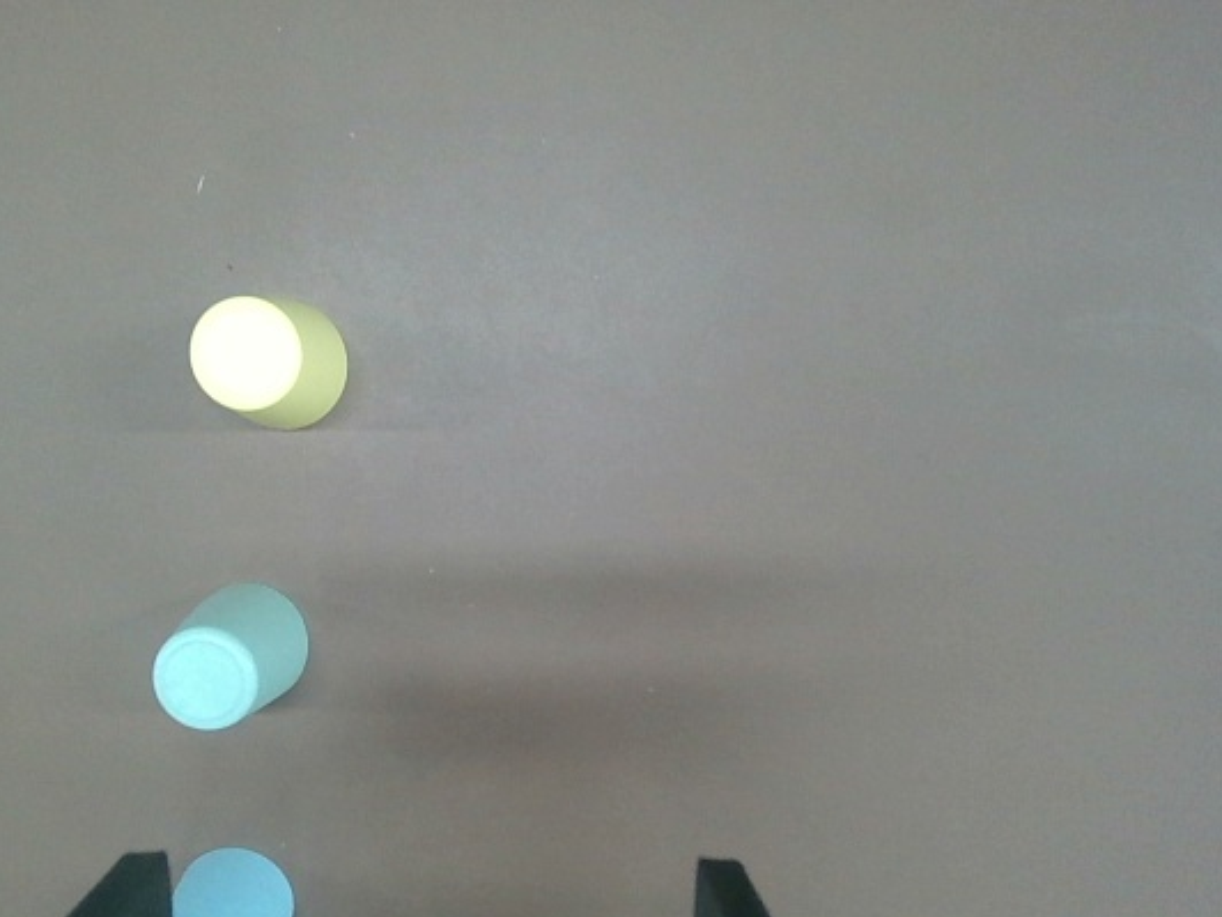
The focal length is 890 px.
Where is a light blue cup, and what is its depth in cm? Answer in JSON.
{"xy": [237, 653], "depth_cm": 46.8}
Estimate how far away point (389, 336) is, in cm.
52.5
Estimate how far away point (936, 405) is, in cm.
53.0
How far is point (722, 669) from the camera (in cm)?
55.4
